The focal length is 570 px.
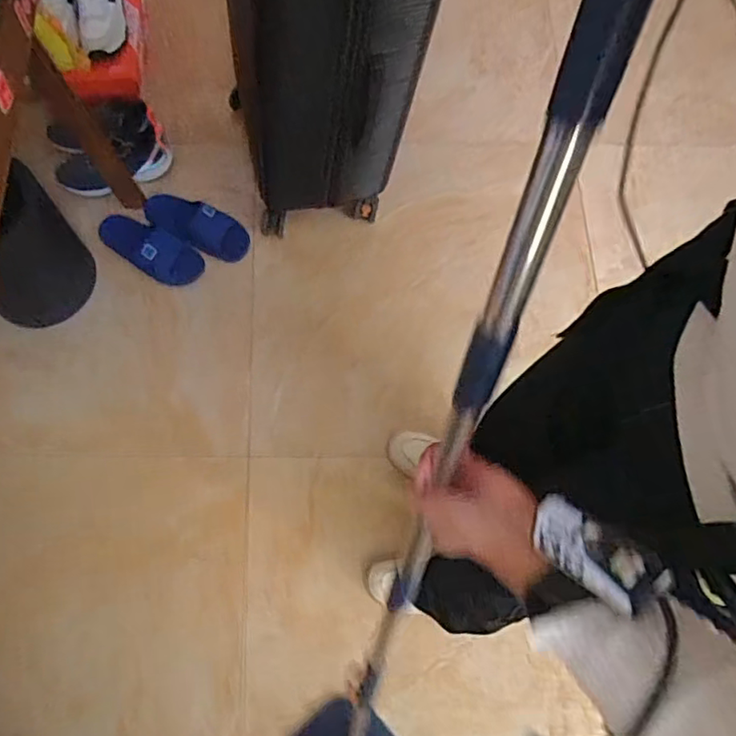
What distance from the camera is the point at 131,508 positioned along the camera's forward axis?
1.167 meters

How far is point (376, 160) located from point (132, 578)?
3.380 feet

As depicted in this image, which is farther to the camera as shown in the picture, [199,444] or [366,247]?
[366,247]

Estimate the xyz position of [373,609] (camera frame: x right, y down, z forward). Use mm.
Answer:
(6, 477, 1133)

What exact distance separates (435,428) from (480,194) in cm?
64.4

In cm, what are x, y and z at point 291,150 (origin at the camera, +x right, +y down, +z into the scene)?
(-16.0, -43.9, 116.3)

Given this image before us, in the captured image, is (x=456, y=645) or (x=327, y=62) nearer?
(x=327, y=62)

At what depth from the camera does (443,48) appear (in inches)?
62.73

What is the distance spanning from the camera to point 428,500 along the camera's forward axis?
45.8 cm

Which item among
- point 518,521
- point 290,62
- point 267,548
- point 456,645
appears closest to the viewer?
point 518,521

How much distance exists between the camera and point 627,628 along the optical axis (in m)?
0.334

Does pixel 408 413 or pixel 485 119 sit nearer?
pixel 408 413

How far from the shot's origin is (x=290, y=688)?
1079mm

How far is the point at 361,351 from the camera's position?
134.6 cm

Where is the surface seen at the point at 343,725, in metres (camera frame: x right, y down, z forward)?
(-0.050, 0.690, 1.091)

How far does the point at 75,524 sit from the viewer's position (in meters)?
1.121

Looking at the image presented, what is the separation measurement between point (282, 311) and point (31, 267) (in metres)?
0.560

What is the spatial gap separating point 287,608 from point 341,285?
735mm

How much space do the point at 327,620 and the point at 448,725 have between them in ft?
0.988

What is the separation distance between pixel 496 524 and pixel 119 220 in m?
1.214

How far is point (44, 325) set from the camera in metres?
1.195

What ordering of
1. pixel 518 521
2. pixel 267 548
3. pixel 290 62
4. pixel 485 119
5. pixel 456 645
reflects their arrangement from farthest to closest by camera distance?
pixel 485 119
pixel 267 548
pixel 456 645
pixel 290 62
pixel 518 521

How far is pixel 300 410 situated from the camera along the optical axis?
1.272 meters
